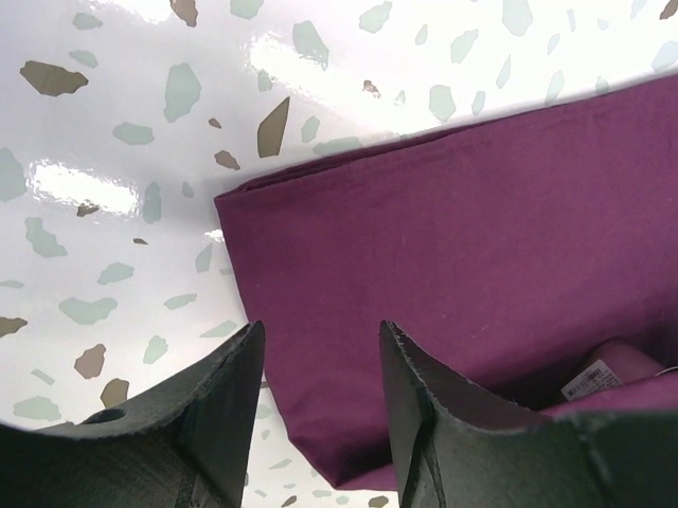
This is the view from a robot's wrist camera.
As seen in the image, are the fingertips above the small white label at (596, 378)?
Yes.
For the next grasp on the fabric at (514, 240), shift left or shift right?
For the fabric at (514, 240), it's right.
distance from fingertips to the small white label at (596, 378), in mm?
Around 259 millimeters, I'd say.
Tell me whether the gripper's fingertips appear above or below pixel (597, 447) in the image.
The gripper's fingertips appear above pixel (597, 447) in the image.
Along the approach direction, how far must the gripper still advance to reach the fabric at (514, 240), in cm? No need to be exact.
8 centimeters ahead.
